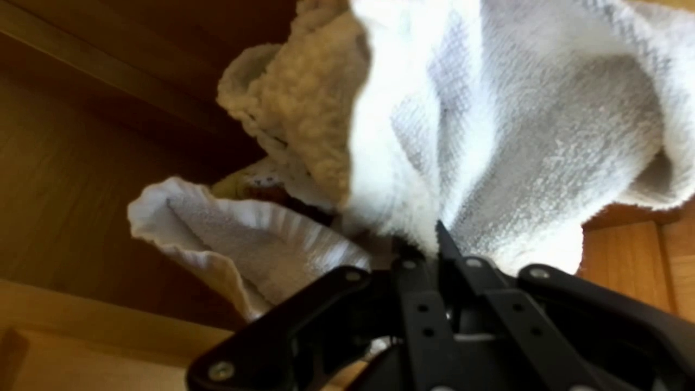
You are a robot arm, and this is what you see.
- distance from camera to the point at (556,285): 113 mm.
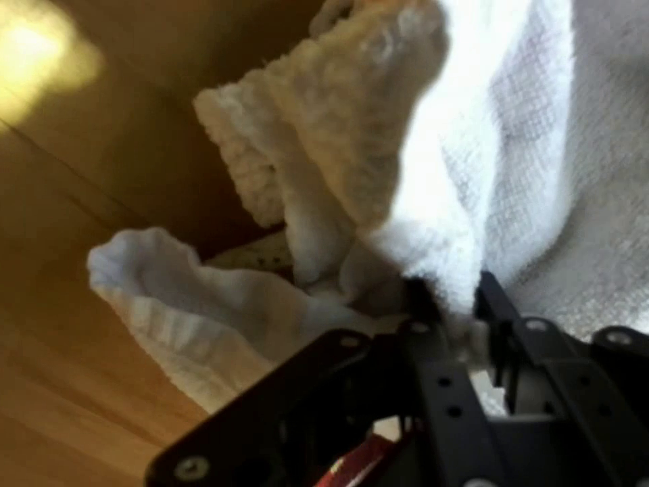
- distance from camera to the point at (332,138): 141 mm.
